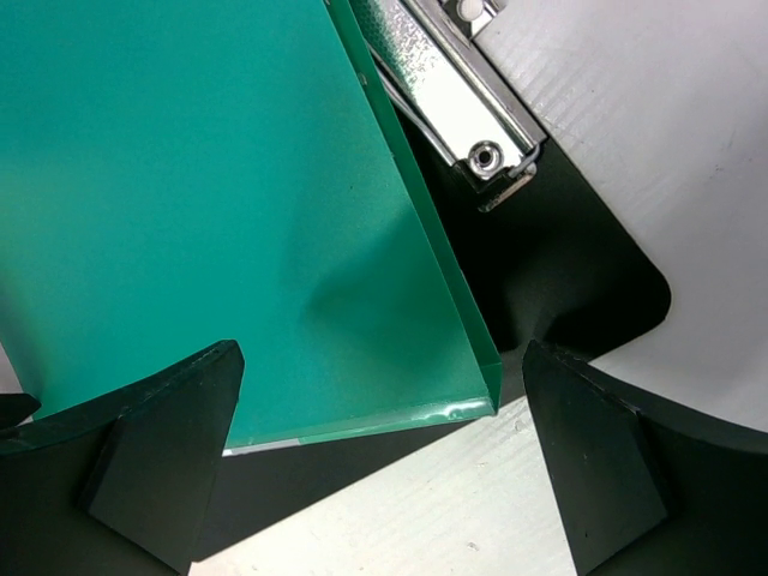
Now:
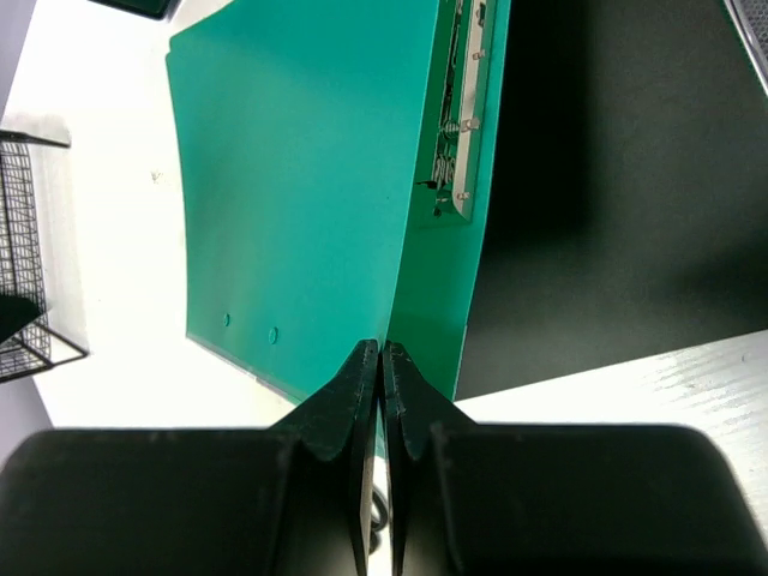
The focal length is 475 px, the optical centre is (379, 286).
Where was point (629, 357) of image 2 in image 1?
[416, 446]
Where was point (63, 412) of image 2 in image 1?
out of view
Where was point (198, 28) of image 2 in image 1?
out of view
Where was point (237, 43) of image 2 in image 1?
out of view
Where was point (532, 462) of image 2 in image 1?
on the gripper
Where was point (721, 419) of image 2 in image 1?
[520, 494]
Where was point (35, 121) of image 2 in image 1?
out of view
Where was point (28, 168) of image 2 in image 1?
out of view
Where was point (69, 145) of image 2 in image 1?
out of view
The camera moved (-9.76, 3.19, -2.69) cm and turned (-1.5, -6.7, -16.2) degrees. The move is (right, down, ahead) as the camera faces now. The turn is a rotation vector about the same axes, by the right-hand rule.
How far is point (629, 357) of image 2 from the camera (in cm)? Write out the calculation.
Match in image 1: (416, 446)
Lens distortion: small
Corrected for the turn = (416, 446) rotated by (1.5, 6.7, 16.2) degrees = (426, 446)
Shift in x = 426 − 629 = -203 px
Pixels from centre = 426 − 379 = 47 px
Depth = (focal length × move right − pixels from centre × move ahead) ÷ shift = (475 × (-9.76) − 47 × (-2.69)) ÷ (-203) = (-4636 − (-126.43)) ÷ (-203) = -4509.57 ÷ (-203) = 22.2 cm
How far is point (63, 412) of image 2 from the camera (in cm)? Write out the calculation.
Match in image 1: out of view, so can't triangulate
Depth ≈ 65.2 cm
